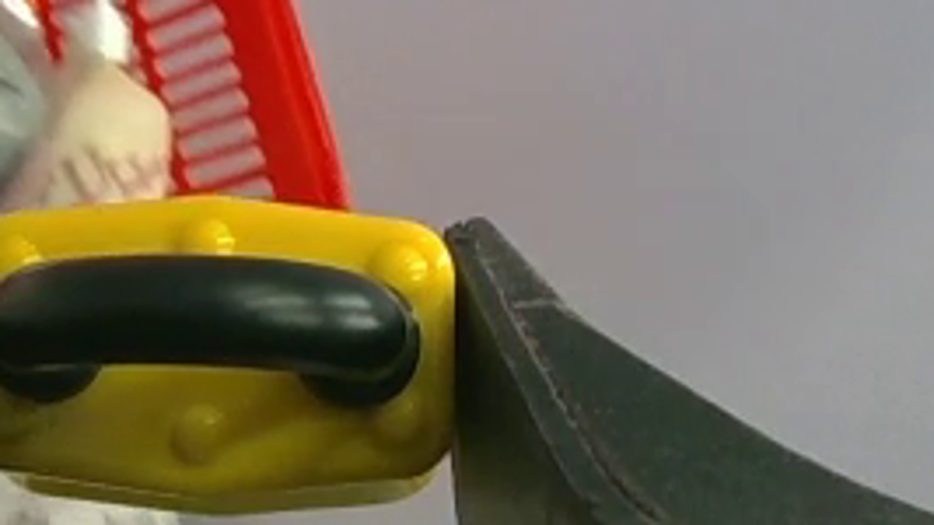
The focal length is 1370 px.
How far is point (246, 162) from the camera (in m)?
0.703
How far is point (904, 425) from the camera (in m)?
0.804
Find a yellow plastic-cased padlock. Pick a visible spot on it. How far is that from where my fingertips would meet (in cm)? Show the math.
Where the fingertips would meet: pixel (223, 239), depth ≈ 14.9 cm
Yellow plastic-cased padlock: pixel (169, 435), depth ≈ 12.1 cm
Forward = object depth - fingertip depth = 12.1 - 14.9 = -2.8 cm
Right of the fingertips ≈ -0.4 cm
Down from the fingertips ≈ 1.4 cm
Distance = sqrt(forward^2 + right^2 + down^2) = sqrt((-2.8)^2 + (-0.4)^2 + 1.4^2) = 3.2 cm
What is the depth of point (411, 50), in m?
0.954
